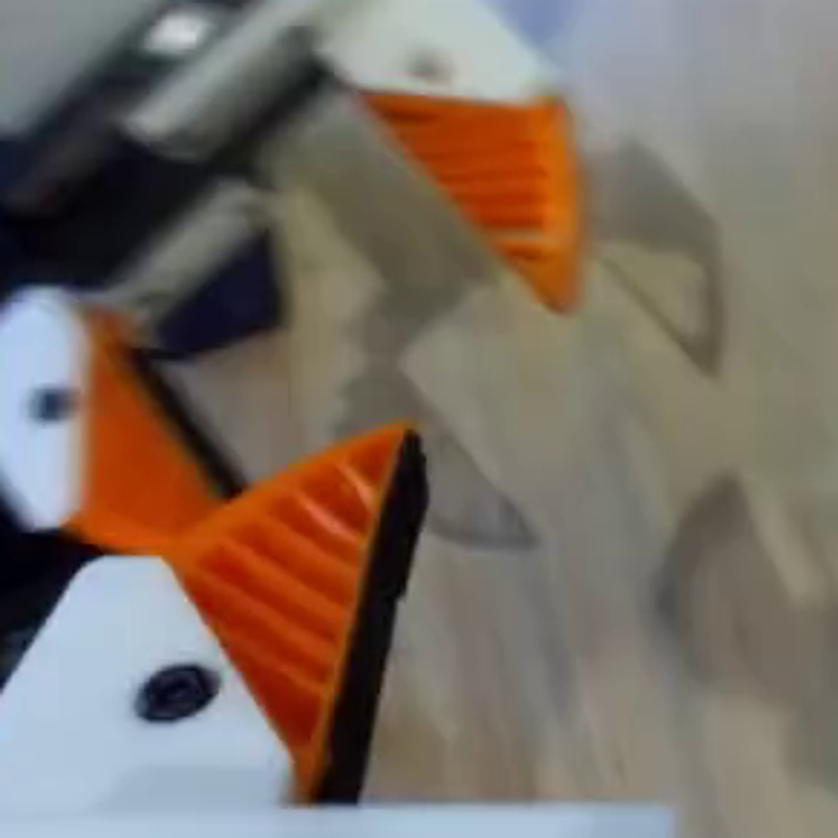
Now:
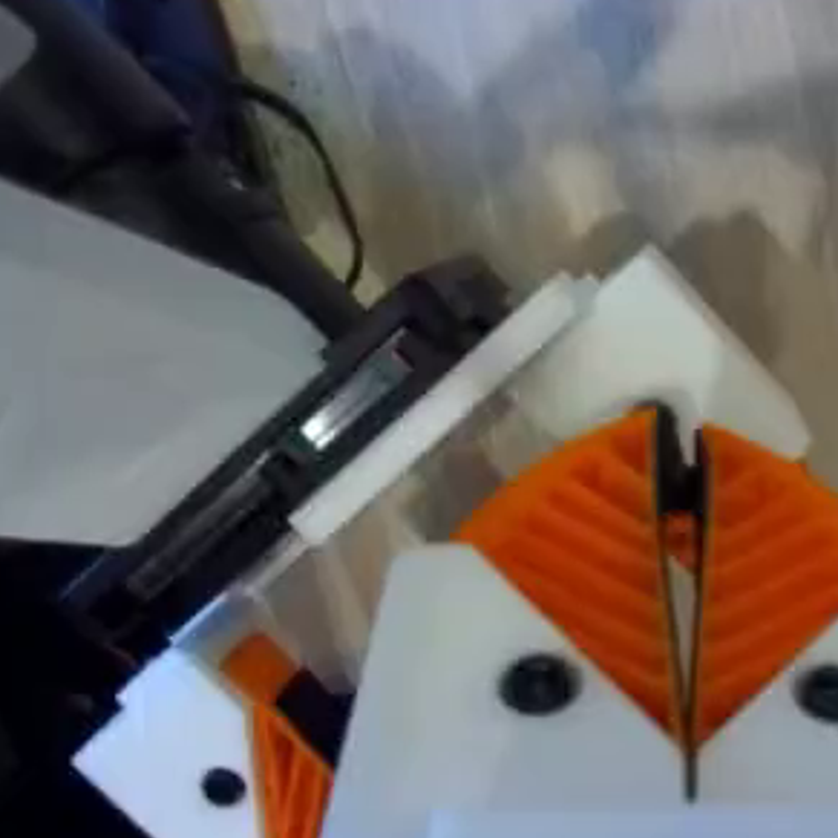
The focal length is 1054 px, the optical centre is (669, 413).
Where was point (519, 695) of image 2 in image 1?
on the gripper
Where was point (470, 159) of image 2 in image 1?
hidden
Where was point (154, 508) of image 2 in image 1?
[11, 97]
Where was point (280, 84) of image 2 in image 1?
hidden
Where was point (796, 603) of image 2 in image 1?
on the gripper
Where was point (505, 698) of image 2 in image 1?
on the gripper
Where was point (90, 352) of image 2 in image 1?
out of view
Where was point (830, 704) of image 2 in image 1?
on the gripper
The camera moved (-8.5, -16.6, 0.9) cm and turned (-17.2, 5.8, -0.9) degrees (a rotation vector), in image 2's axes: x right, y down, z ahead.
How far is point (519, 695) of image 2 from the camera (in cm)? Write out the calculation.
Same point in image 1: it moves with the camera, so can't triangulate
Depth ≈ 13.8 cm
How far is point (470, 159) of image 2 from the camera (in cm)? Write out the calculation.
Same point in image 1: hidden, so can't triangulate
Depth ≈ 37.9 cm
